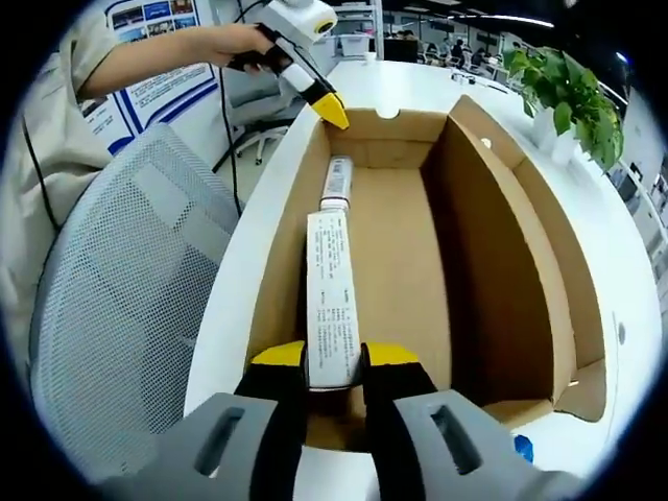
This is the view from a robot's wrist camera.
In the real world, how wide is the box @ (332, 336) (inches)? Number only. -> 1.0
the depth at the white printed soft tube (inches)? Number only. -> 9.2
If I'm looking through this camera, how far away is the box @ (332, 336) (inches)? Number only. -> 4.3
